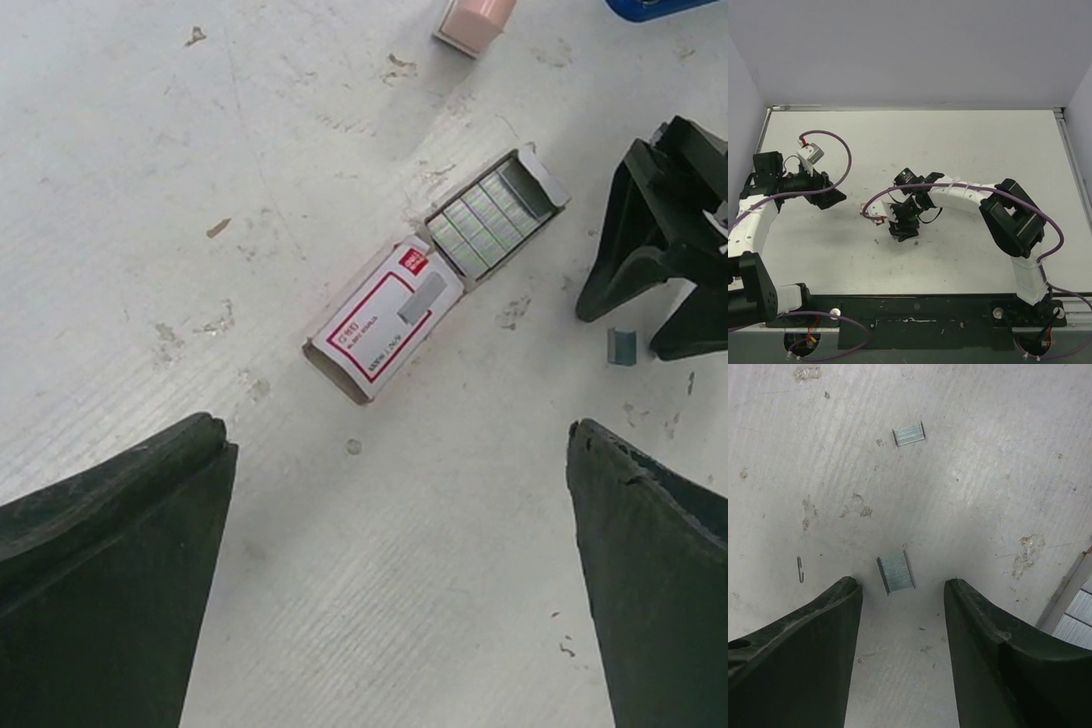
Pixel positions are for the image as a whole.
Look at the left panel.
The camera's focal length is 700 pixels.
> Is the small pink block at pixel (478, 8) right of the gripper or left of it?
right
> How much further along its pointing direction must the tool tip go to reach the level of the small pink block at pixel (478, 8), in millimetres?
208
